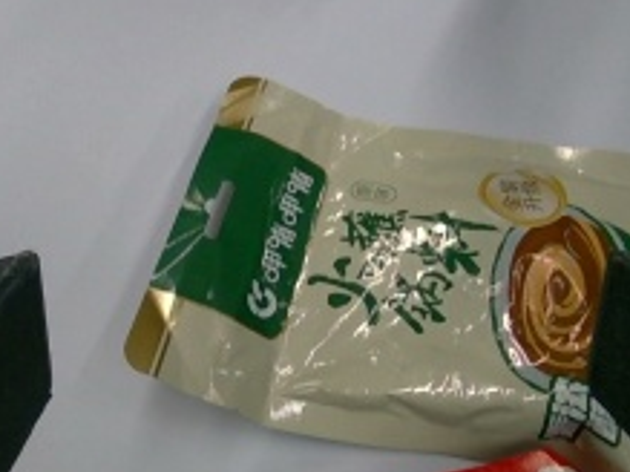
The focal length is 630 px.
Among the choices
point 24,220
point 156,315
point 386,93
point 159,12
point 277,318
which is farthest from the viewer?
point 159,12

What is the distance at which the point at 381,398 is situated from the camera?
0.197 metres

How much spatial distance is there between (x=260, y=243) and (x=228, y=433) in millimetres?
66

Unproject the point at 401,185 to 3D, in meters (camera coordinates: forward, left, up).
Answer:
(0.239, -0.032, 0.019)

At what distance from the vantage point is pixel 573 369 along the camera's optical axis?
7.54 inches

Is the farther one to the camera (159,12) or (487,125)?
(159,12)

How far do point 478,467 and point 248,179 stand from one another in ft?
0.396

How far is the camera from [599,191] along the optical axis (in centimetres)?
23.0

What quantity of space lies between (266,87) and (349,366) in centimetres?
11.3

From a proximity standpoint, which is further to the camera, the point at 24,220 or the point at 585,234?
the point at 24,220

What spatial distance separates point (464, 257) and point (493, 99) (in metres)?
0.079

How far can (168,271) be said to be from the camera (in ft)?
0.662

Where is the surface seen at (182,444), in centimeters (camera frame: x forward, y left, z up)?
(20.1, 4.4, -6.9)

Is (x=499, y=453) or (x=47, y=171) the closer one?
(x=499, y=453)

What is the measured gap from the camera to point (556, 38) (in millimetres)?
275

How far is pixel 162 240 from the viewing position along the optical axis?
23.5 centimetres

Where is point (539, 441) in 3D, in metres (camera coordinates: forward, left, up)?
(0.191, -0.066, -0.061)

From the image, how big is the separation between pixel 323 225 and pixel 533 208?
0.073 metres

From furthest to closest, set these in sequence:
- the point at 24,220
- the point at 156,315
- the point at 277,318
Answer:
the point at 24,220
the point at 277,318
the point at 156,315

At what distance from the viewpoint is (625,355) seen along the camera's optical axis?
92 mm

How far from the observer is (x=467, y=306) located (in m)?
0.209

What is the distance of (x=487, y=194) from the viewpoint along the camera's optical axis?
9.08 inches

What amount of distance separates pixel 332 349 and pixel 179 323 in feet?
0.168
